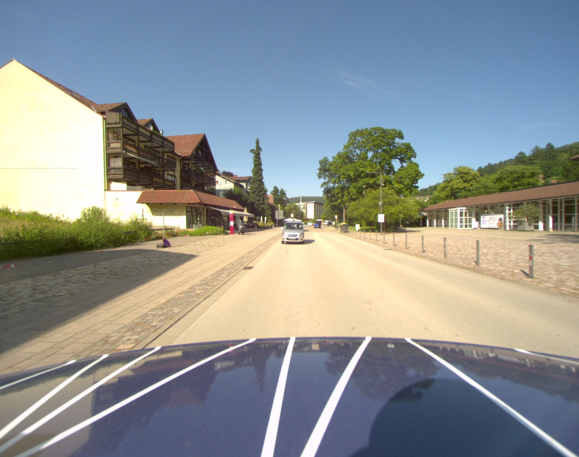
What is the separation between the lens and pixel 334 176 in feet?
189

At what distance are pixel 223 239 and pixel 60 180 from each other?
65.1ft

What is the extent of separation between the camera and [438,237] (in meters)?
19.4

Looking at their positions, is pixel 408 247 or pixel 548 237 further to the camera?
pixel 548 237

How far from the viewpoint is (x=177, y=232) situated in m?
23.2

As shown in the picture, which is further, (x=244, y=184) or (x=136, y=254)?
(x=244, y=184)

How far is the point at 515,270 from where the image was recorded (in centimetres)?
724

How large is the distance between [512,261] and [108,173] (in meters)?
32.8

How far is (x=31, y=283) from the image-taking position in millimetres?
6205

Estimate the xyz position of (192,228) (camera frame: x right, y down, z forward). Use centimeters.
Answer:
(-1047, -7, 2444)

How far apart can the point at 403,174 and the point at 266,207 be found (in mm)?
29603

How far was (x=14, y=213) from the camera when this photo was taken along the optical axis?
830 inches

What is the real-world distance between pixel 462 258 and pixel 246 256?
983 centimetres

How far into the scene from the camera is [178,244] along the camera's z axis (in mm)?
15470

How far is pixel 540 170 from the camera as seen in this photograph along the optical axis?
7435cm

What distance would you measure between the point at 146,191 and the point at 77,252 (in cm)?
1322

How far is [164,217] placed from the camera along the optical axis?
24294 mm

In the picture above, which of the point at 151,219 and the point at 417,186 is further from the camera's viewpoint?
the point at 417,186

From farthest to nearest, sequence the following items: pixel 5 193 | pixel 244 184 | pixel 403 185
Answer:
pixel 244 184
pixel 403 185
pixel 5 193

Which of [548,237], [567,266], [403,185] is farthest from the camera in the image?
[403,185]

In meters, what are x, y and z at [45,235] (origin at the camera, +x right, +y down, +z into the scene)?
(-11.59, 0.32, 10.85)

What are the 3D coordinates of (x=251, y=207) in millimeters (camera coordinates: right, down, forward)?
(-9521, -5203, 56172)

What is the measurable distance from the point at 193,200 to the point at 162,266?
52.8ft
